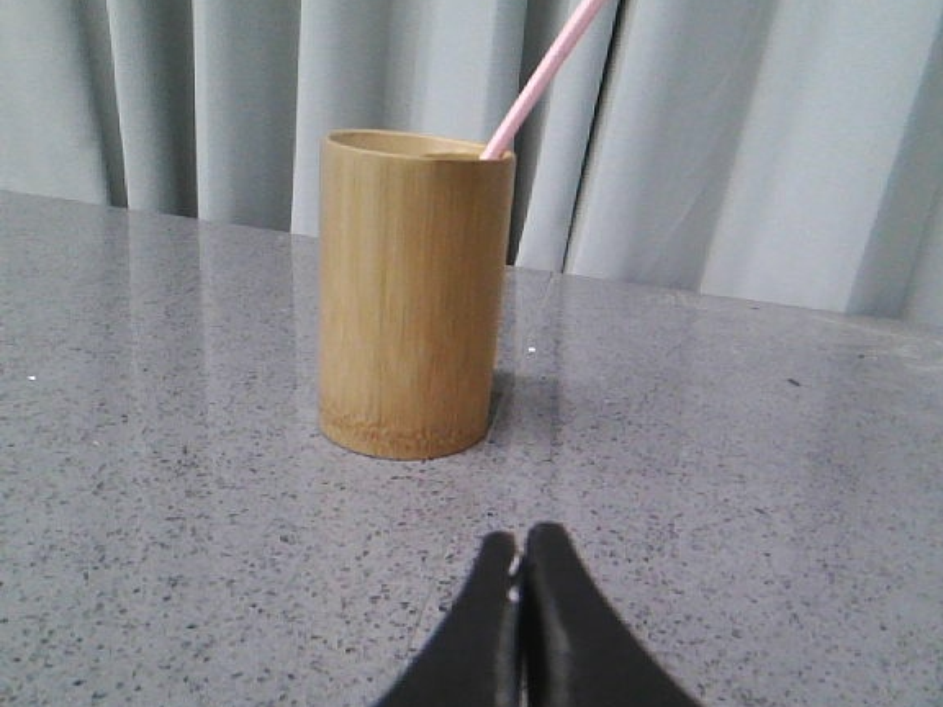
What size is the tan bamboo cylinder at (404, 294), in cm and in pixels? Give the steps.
Physical span ≈ 14.9 cm
Edges: (389, 457), (420, 135)
Span in pixels = √((420 - 389)² + (457 - 135)²) = 323 px
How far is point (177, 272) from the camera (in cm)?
56.2
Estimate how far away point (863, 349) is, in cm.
58.0
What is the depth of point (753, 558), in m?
0.308
